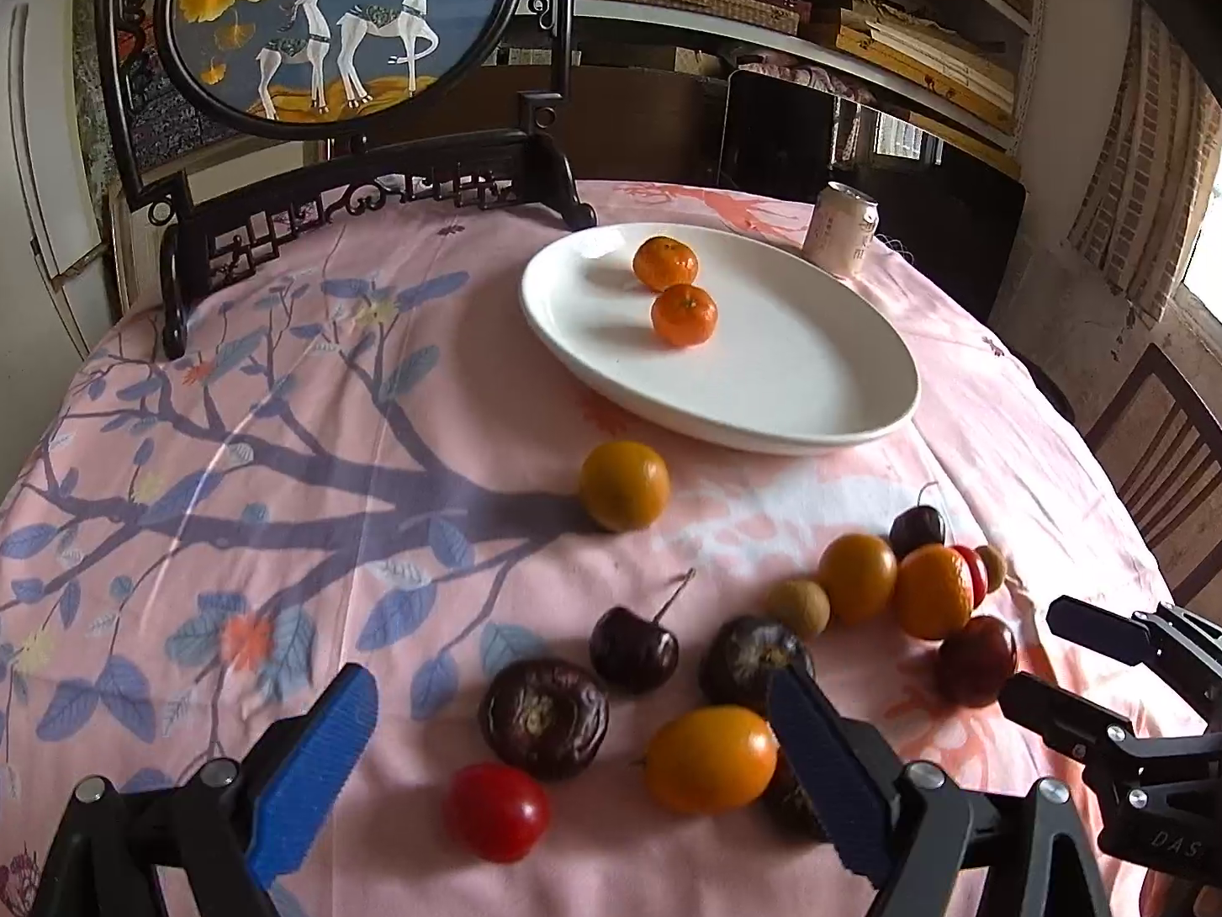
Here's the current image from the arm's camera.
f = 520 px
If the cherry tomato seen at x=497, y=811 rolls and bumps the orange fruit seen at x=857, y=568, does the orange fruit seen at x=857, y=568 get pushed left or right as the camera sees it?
right

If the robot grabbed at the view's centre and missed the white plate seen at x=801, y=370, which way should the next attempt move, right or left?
right

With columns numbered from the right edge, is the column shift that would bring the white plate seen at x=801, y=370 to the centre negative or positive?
positive

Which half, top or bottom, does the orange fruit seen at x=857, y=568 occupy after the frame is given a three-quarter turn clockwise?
top

